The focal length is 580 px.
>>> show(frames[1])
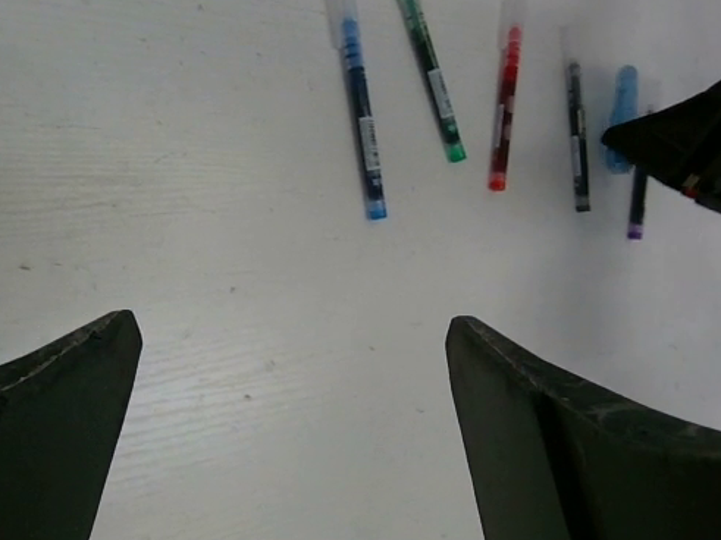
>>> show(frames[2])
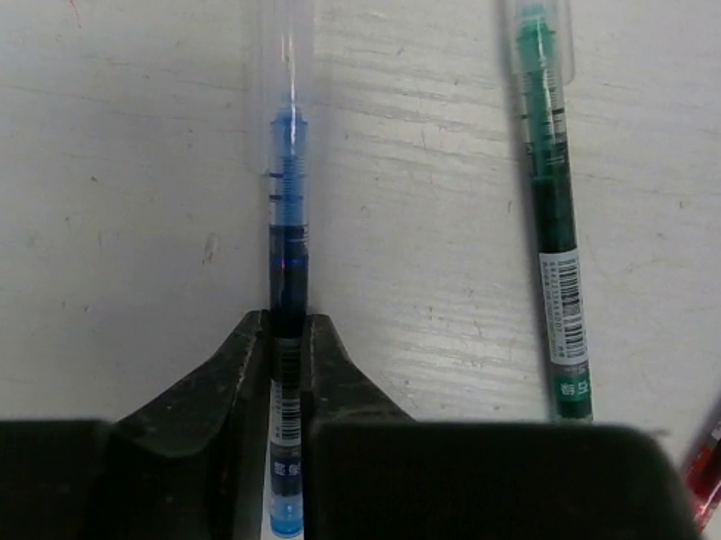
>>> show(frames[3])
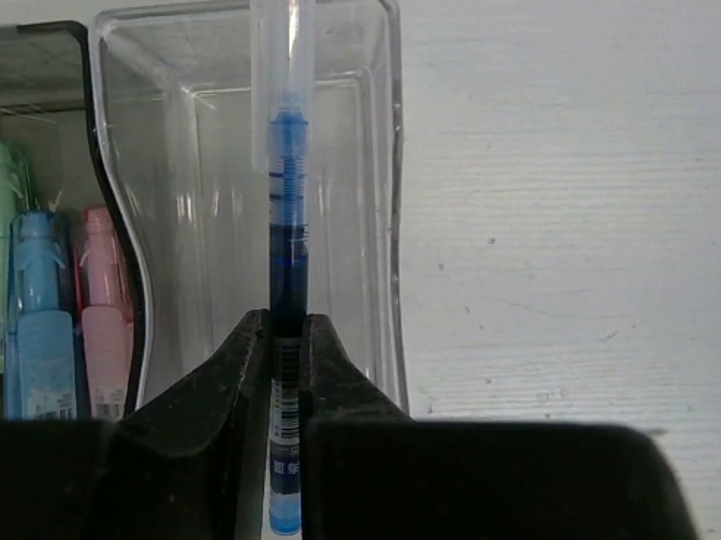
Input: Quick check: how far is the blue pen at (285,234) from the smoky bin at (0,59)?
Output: About 10.7 centimeters apart.
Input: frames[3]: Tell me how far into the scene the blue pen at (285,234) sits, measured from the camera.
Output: Somewhere near 13.7 centimeters.
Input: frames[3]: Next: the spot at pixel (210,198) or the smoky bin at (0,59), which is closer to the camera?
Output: Going with the smoky bin at (0,59).
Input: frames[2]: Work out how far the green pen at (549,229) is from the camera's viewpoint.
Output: Around 14.4 centimeters.
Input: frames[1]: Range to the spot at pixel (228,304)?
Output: I'd say 28.4 centimeters.
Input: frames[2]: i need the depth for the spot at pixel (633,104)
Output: 14.7 centimeters, roughly.
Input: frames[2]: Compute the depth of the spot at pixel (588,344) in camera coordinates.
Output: The spot at pixel (588,344) sits about 16.0 centimeters away.
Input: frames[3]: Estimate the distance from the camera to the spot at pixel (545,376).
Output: Close to 21.8 centimeters.
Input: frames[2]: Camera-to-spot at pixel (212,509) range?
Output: Around 6.7 centimeters.
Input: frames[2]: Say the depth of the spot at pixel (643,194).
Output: Roughly 15.2 centimeters.
